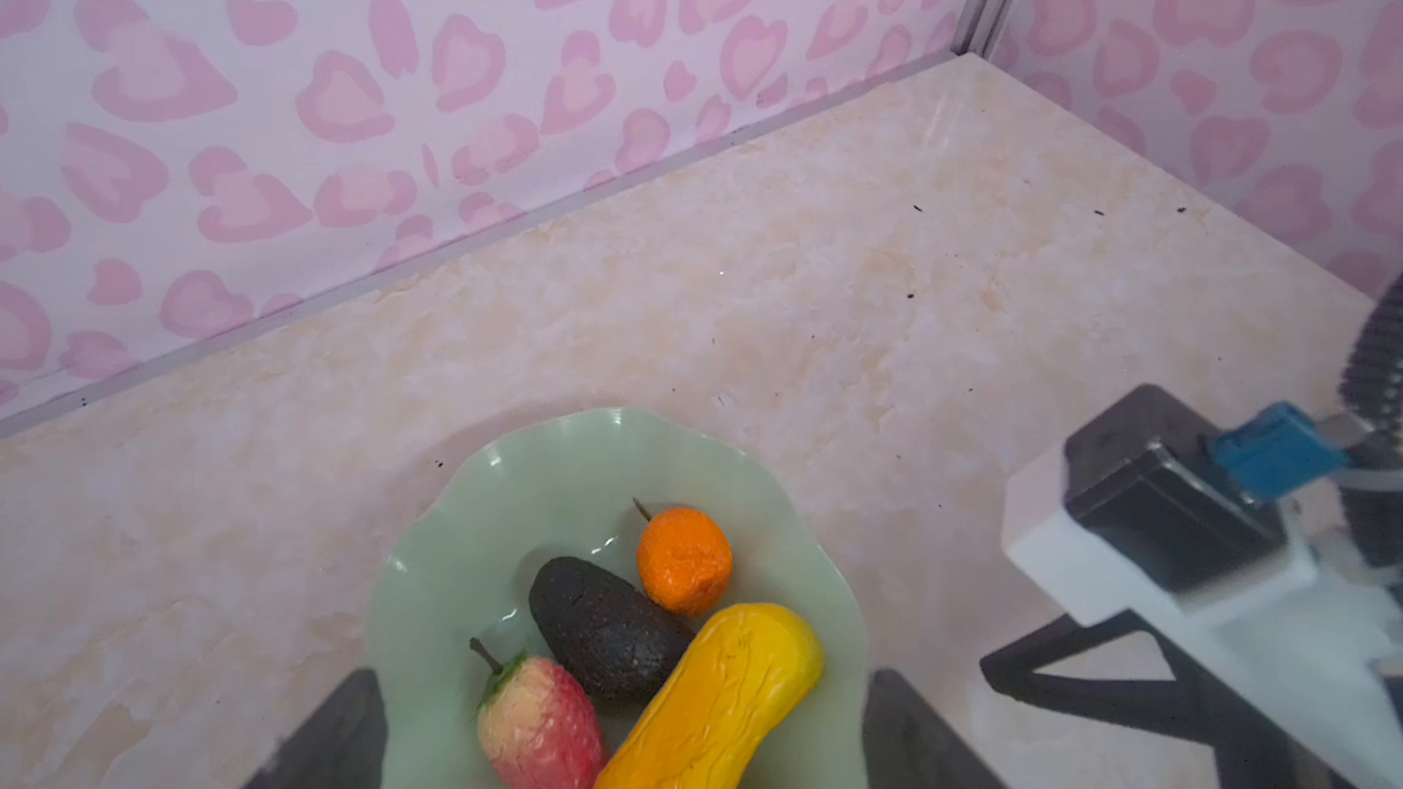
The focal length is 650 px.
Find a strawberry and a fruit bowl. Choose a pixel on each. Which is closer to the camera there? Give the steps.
Strawberry: pixel (536, 720), depth ~ 28.2 cm
Fruit bowl: pixel (536, 500), depth ~ 36.1 cm
Compare the depths: 28.2 < 36.1
Closer to the camera: strawberry
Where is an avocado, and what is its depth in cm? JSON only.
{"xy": [618, 640], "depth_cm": 30.3}
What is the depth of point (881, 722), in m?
0.087
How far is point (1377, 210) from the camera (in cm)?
50.2
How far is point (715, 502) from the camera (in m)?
0.347
